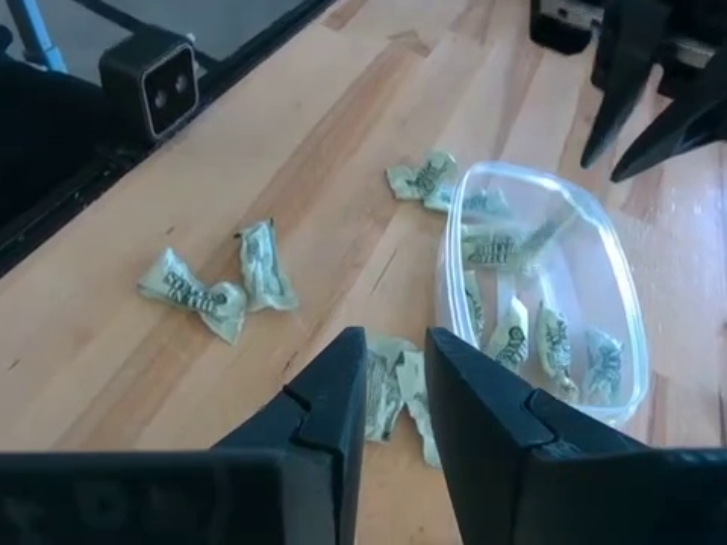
Operator: Estimate the real-world distance between the spot at [209, 239] and the spot at [550, 46].
A: 0.235 m B: 0.162 m
Robot: A
Operator: Need the farther of the spot at [211, 71] and the spot at [111, 279] from the camera.
A: the spot at [111, 279] B: the spot at [211, 71]
Robot: B
Operator: Depth estimate for the spot at [112, 315], please.
A: 0.512 m B: 0.227 m C: 0.151 m D: 0.341 m
Robot: B
Operator: Which of the two, the spot at [205, 297] or the spot at [550, 46], is further from the camera?
A: the spot at [205, 297] B: the spot at [550, 46]
Robot: B
